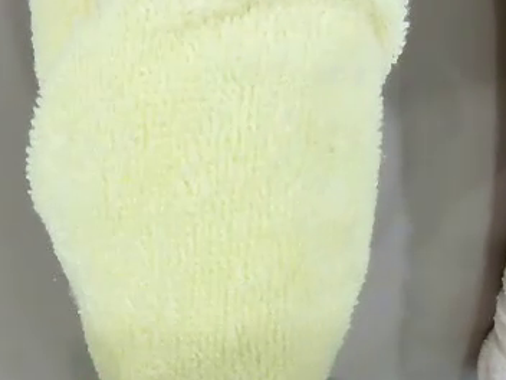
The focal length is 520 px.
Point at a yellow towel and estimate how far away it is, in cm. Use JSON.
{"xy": [217, 46], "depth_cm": 7.9}
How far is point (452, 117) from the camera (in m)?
0.182
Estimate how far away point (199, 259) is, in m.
0.089
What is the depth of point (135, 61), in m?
0.081
